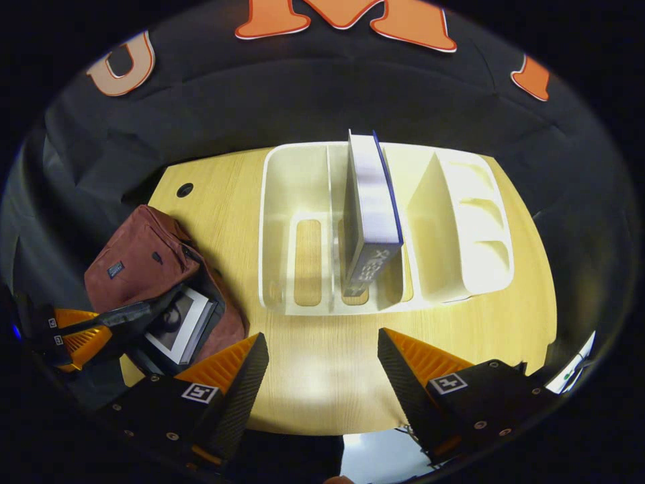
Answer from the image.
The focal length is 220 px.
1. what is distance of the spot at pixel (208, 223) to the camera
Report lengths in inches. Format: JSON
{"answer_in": 17.3}
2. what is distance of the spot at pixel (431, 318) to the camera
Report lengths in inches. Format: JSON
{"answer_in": 12.4}
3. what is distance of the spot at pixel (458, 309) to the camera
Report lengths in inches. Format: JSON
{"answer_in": 12.5}
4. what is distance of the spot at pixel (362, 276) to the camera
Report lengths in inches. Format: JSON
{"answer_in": 8.7}
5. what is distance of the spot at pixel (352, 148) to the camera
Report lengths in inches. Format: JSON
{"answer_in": 7.6}
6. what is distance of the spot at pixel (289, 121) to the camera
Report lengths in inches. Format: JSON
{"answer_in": 16.4}
